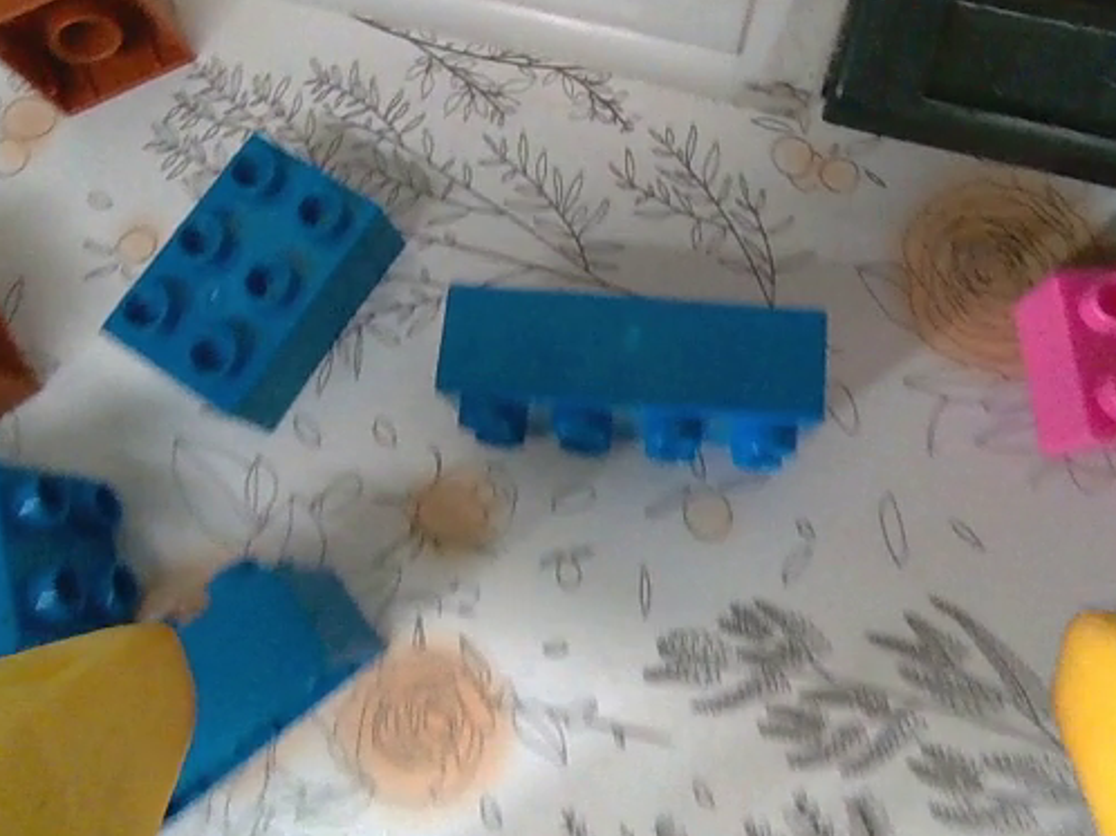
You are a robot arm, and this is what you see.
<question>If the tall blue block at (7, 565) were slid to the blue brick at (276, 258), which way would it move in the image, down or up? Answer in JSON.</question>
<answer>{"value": "up"}</answer>
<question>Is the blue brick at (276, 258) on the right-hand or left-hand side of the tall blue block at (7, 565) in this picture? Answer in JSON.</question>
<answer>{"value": "right"}</answer>
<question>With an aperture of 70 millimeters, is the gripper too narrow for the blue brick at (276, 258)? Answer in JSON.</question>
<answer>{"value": false}</answer>
